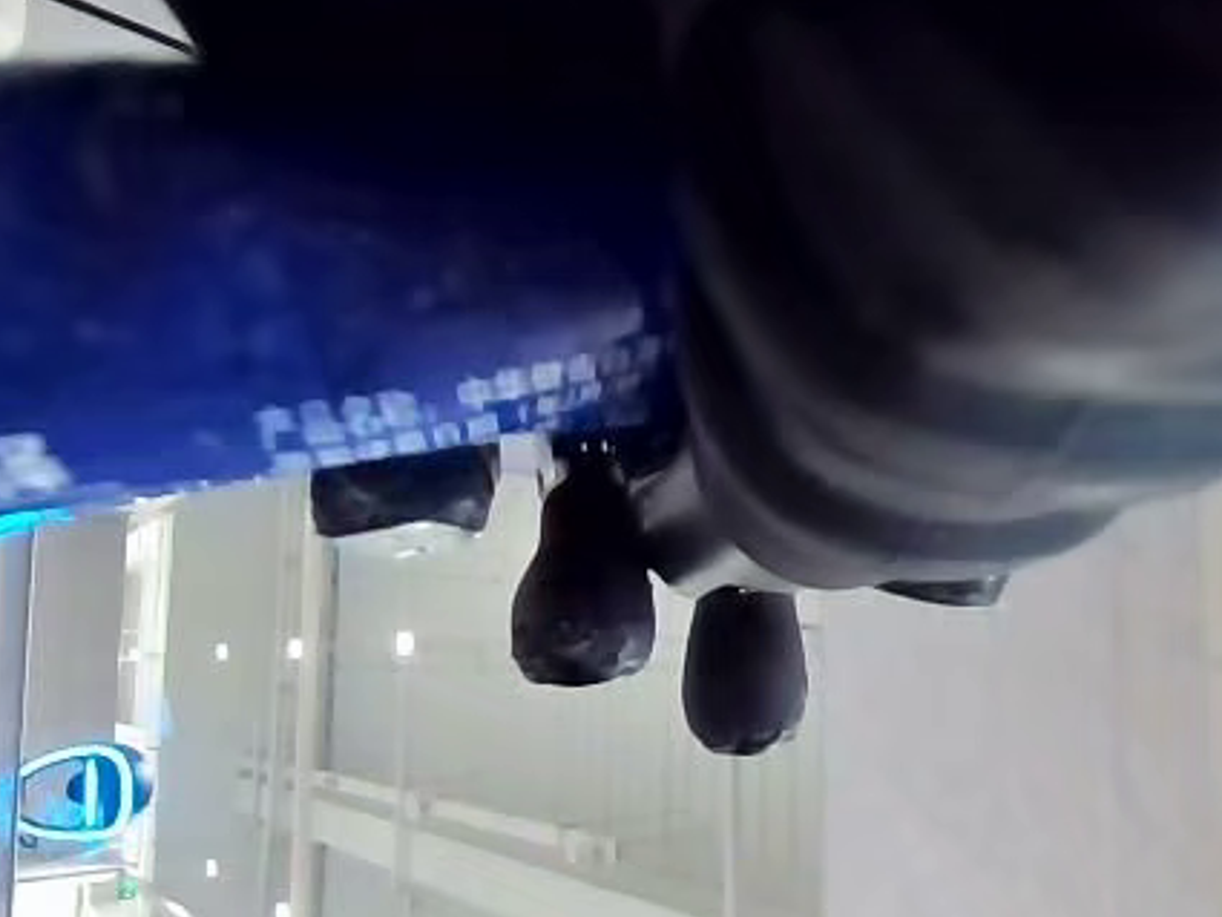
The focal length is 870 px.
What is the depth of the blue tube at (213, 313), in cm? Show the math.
Real size ≈ 3.0 cm
Opposite edges: (196, 70), (226, 480)
Size in pixels = √((226 − 196)² + (480 − 70)²) = 411 px
Distance = focal length × real size / size in pixels = 870 × 3.0 / 411 = 6.4 cm
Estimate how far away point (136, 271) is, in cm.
6.3
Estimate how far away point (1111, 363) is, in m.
0.062
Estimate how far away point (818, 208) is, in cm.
6.3
